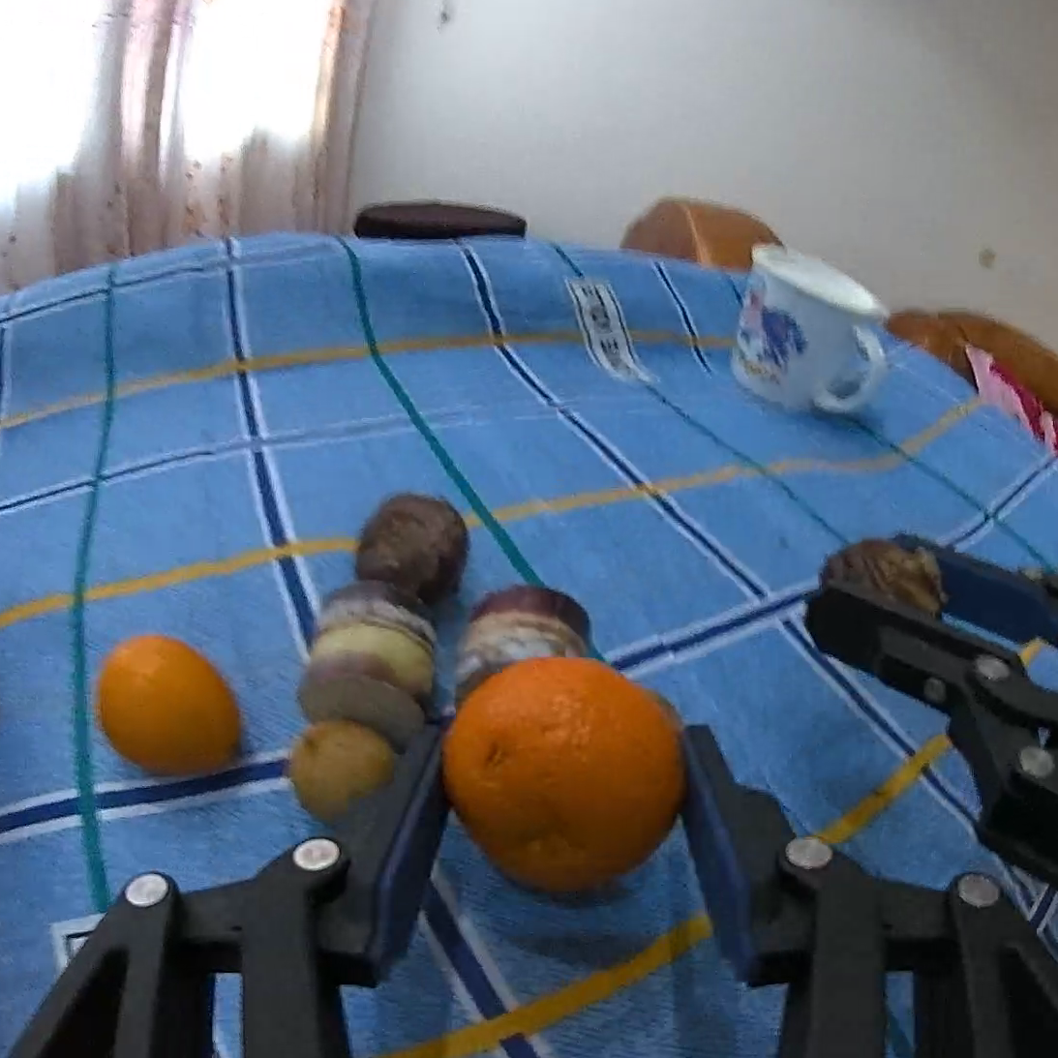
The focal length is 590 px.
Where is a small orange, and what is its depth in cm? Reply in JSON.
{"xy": [560, 757], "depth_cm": 9.7}
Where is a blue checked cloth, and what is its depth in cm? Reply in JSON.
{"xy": [232, 434], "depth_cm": 23.3}
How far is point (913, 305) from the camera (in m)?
2.131
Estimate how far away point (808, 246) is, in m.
2.029
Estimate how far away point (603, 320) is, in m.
0.368
